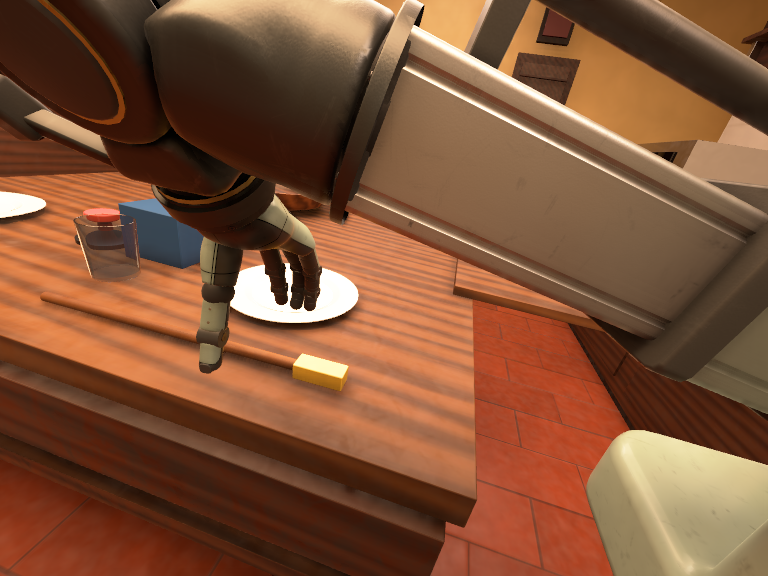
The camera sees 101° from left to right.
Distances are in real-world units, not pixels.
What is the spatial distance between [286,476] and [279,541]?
0.386ft

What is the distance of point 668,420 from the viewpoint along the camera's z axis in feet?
4.623

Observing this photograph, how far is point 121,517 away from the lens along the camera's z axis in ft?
3.192

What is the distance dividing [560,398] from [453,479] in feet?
5.933

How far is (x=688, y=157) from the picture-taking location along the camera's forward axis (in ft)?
6.036

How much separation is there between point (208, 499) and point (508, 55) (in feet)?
12.207

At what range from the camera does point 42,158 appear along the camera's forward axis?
5.192 ft

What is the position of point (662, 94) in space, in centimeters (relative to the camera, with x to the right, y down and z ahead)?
(240.8, -167.3, 275.5)

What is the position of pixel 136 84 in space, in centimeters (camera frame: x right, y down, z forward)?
(-7.9, -6.5, 10.1)

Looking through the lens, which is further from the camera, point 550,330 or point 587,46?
point 587,46

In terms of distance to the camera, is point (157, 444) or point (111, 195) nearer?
point (157, 444)

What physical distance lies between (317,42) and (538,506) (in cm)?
157.1

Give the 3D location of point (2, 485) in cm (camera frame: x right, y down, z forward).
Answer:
(-119.5, 61.9, 99.8)

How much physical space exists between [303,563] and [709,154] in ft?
8.743

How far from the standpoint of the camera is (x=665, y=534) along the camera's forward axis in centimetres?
26.1

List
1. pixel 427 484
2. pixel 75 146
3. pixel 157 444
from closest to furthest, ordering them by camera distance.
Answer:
pixel 75 146, pixel 427 484, pixel 157 444

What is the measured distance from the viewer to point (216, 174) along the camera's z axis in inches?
5.73

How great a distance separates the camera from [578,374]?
207.3 centimetres

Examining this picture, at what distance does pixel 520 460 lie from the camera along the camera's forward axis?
54.97 inches

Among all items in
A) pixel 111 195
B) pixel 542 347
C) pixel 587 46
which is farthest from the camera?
pixel 587 46

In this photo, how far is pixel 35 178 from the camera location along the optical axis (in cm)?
109.8

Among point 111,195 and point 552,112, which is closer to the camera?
point 552,112

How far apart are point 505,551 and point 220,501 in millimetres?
1083
